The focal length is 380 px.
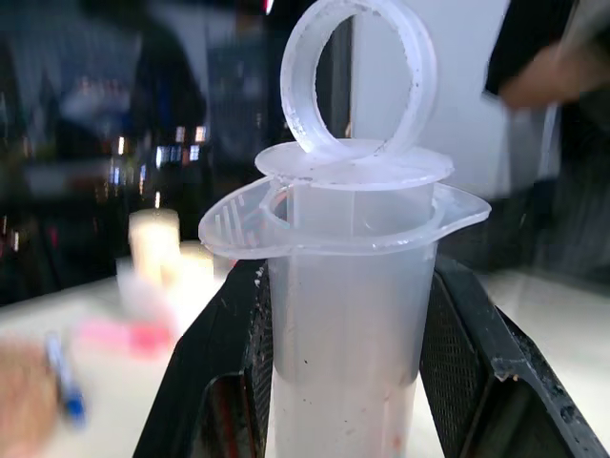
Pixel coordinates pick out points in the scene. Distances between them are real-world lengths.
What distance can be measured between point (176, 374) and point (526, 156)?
98.7cm

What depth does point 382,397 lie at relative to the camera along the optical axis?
8.3cm

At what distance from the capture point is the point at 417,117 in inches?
2.64

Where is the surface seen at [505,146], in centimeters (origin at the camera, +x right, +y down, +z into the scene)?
(47.3, -20.1, 88.4)

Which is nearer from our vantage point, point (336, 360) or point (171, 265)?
point (336, 360)

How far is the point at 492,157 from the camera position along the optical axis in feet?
2.968

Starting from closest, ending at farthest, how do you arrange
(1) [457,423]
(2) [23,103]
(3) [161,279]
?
(1) [457,423] → (3) [161,279] → (2) [23,103]

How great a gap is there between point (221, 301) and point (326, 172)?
0.106ft

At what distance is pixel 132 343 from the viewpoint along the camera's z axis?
0.418 meters

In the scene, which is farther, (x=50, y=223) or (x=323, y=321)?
(x=50, y=223)

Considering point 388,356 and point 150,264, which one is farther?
point 150,264

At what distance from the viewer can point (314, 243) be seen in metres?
0.071

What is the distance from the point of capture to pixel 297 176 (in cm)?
7.3

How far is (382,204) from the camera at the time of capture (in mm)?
71

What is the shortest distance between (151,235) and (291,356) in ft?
1.376

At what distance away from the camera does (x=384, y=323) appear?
76 mm

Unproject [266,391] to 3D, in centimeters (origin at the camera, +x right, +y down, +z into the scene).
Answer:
(-0.8, 3.3, 7.7)

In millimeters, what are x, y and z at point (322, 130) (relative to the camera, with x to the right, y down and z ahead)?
(3, -21, 77)

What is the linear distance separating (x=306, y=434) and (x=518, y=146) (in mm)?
958

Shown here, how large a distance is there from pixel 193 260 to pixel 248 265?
393 millimetres

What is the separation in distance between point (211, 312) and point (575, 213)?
1005 millimetres

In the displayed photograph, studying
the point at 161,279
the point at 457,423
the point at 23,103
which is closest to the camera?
the point at 457,423

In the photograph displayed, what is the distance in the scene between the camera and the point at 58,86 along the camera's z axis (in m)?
0.911
